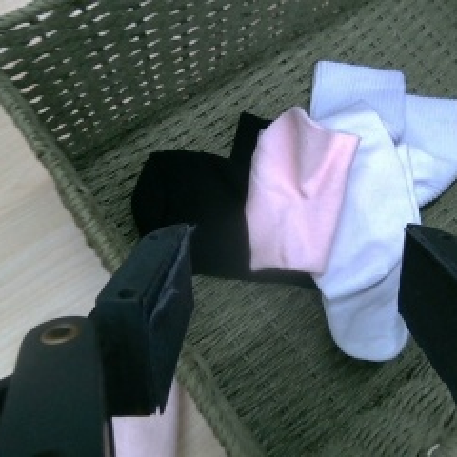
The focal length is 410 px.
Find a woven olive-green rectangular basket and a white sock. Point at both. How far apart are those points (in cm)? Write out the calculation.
Woven olive-green rectangular basket: pixel (126, 79), depth ≈ 26.2 cm
White sock: pixel (358, 280), depth ≈ 24.2 cm
Gap across the image ≈ 19.0 cm
Depth gap = 26.2 − 24.2 = 2.0 cm
Distance = √(gap across the image² + depth gap²) = √(19.0² + 2.0²) = 19.1 cm
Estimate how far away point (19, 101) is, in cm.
18.0
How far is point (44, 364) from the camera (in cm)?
6.1
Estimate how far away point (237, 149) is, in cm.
29.2
